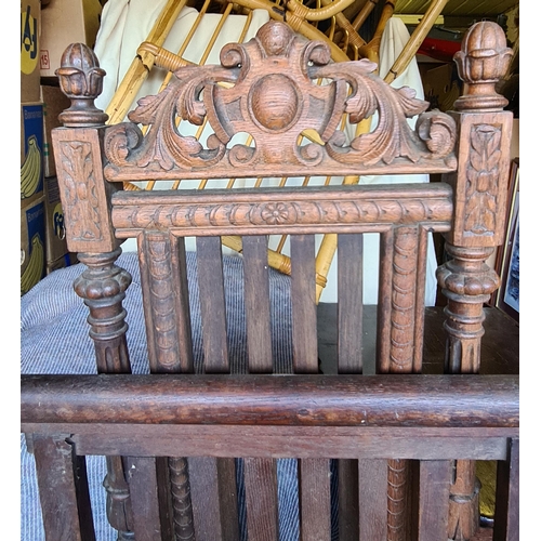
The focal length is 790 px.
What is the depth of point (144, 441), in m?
1.019
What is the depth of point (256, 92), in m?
0.970
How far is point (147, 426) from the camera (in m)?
1.011
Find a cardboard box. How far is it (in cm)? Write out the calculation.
Location: (31, 153)
Edge pixels: (27, 206), (33, 103)
Size in pixels = √((33 − 27)² + (206 − 103)²) = 103 px
Real size ≈ 24.0 cm
Distance = focal length × real size ÷ size in pixels = 790 × 24.0 ÷ 103 = 184.1 cm
